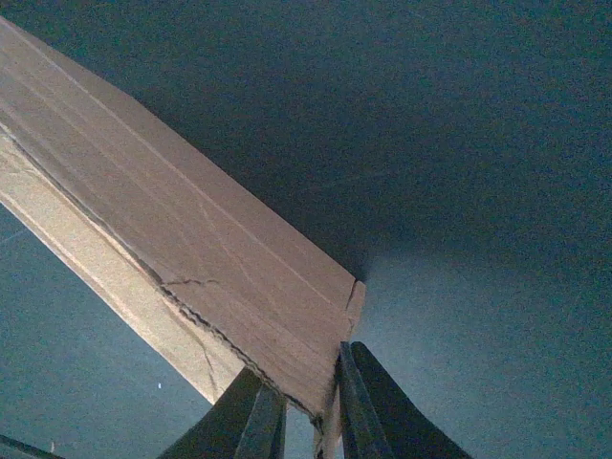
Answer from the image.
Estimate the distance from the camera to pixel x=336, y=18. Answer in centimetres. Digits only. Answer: 20.6
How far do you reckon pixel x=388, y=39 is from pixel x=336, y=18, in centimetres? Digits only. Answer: 3.2
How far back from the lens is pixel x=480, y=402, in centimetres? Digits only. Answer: 19.5
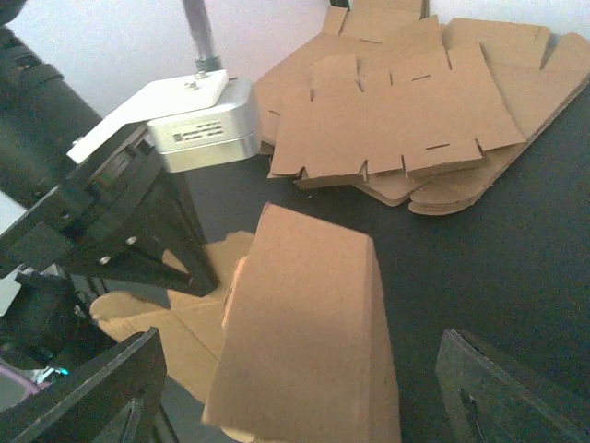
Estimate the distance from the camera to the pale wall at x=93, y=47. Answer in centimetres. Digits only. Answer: 57.6
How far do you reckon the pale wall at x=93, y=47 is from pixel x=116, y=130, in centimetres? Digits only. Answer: 55.7
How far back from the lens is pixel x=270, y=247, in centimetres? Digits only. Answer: 13.6
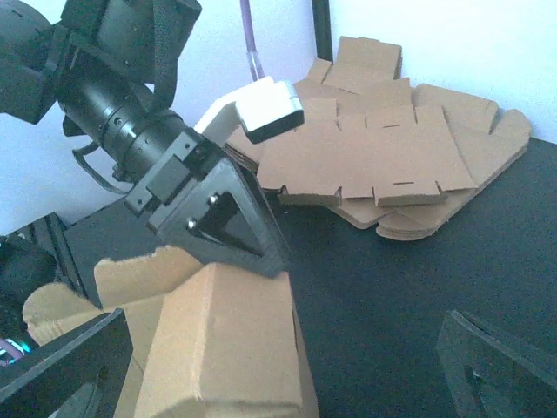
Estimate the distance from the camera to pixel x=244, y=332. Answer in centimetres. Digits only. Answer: 18.6
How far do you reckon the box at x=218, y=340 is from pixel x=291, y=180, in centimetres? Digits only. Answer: 40.6
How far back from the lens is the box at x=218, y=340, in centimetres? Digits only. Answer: 17.7
